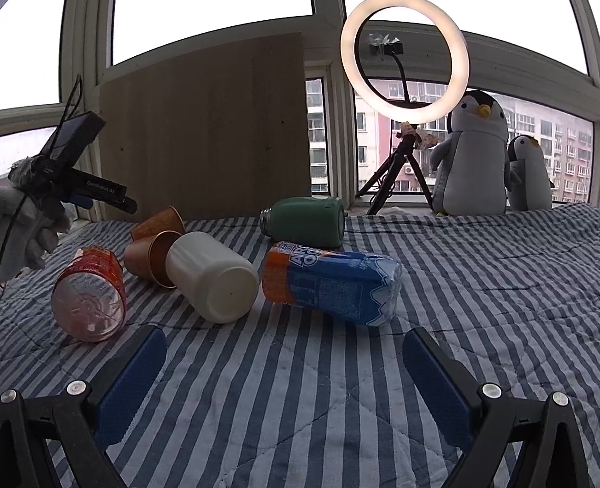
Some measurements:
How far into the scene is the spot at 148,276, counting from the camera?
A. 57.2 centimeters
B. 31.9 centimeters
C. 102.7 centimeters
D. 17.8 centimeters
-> B
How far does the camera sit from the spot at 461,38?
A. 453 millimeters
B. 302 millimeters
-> B
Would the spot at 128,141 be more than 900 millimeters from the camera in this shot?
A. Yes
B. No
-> B
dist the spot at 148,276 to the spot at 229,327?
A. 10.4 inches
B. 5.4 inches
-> B
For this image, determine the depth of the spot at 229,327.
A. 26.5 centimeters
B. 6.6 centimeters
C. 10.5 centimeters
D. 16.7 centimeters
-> A
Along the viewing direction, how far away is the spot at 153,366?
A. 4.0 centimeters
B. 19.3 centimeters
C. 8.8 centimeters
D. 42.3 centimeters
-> C
